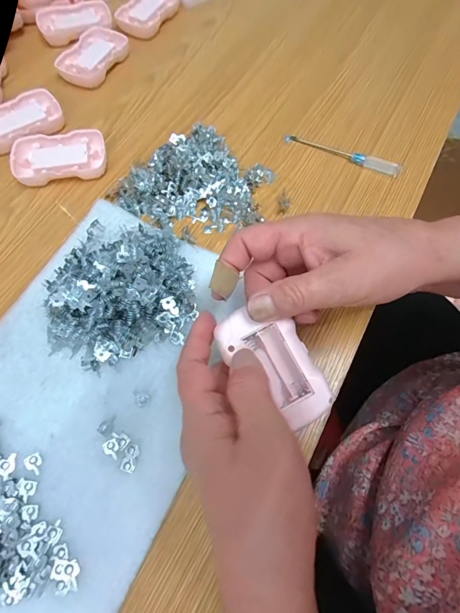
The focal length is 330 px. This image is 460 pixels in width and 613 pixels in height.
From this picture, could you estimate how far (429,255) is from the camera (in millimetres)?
198

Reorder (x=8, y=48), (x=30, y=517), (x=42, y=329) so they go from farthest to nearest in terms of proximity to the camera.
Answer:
1. (x=8, y=48)
2. (x=42, y=329)
3. (x=30, y=517)

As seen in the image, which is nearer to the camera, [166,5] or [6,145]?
[6,145]

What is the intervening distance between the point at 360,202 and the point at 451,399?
0.670ft

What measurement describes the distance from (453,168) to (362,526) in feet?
2.969

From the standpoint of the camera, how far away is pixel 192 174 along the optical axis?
321 mm

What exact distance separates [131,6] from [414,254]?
49.5 cm

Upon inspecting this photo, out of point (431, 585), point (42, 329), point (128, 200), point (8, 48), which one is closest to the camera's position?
point (431, 585)

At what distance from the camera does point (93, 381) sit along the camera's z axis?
255mm

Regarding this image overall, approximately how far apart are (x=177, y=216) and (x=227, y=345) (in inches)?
6.36

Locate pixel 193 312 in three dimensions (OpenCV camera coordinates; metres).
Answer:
(-0.030, 0.004, 0.270)

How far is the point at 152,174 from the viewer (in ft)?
1.077

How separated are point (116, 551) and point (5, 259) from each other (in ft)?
0.829

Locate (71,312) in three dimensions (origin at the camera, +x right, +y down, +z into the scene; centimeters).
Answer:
(-12.2, 0.4, 25.9)

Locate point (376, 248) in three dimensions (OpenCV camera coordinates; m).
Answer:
(0.085, -0.034, 0.191)

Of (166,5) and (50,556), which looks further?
(166,5)

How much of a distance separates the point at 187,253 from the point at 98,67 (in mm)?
274

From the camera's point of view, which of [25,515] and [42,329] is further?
[42,329]

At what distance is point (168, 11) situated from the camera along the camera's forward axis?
0.437m

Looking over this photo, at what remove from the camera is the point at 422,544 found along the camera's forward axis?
8.23 inches

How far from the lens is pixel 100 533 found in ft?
0.726

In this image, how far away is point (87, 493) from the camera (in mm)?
228

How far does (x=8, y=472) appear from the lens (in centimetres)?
23.1
